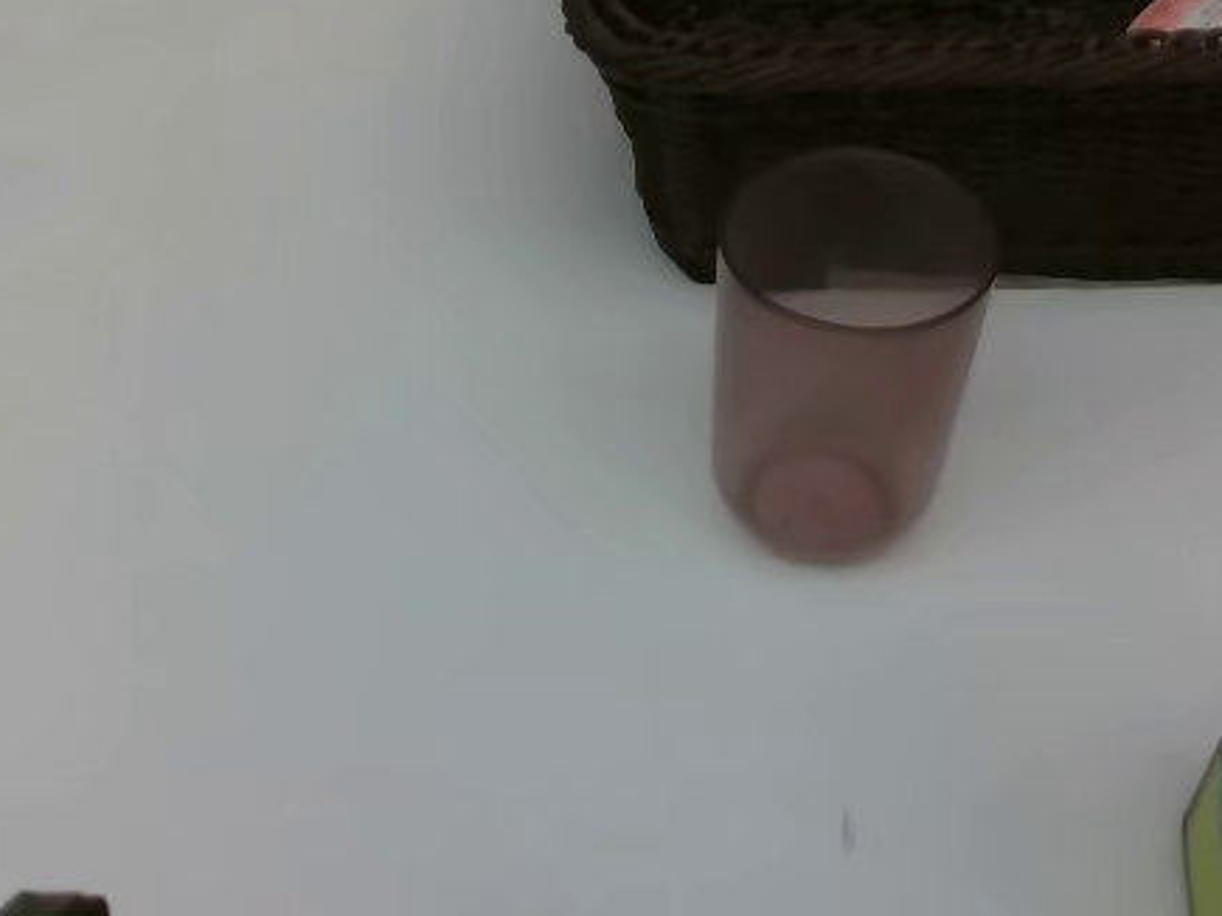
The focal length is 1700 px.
How broad is the cup?
Something like 0.063 meters.
Can u tell how long the cup is
Roughly 0.110 meters.
Give me the range from the camera to the cup.
Somewhere near 0.398 meters.
